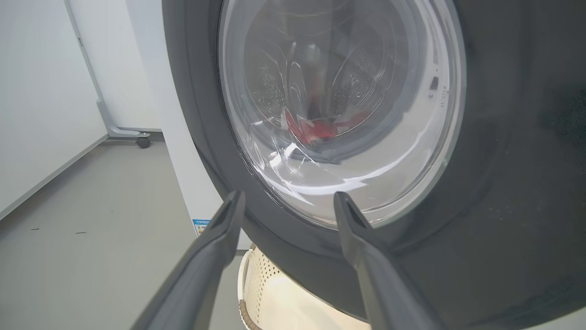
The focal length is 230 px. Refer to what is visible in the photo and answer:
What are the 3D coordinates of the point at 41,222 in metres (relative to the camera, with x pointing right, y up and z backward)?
(-0.713, -0.179, -0.610)

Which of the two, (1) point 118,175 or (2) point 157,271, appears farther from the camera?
(1) point 118,175

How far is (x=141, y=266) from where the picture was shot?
0.523m

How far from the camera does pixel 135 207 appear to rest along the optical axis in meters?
0.684

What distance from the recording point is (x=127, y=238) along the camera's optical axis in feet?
1.928

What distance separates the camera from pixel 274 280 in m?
0.502

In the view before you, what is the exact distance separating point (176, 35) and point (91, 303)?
21.78 inches

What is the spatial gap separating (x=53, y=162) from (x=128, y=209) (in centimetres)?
37.3

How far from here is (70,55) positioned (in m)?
0.751

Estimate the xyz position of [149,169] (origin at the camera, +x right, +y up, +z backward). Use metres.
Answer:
(-0.539, -0.037, -0.853)

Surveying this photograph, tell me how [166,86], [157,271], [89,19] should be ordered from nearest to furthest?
[166,86], [157,271], [89,19]

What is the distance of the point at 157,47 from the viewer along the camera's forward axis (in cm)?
31.6

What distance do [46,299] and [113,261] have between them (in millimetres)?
134

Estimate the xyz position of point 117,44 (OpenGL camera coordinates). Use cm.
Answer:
(-61.7, 41.2, -77.9)

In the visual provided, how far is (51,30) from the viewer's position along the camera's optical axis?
0.677m

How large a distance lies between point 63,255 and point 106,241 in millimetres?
95

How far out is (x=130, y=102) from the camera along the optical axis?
2.965 ft

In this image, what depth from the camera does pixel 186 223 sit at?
25.30 inches

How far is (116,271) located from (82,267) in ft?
0.279

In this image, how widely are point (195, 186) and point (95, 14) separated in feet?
2.515

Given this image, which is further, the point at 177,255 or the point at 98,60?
the point at 98,60

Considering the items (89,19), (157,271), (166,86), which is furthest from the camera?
(89,19)

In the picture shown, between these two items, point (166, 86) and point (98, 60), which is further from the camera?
point (98, 60)
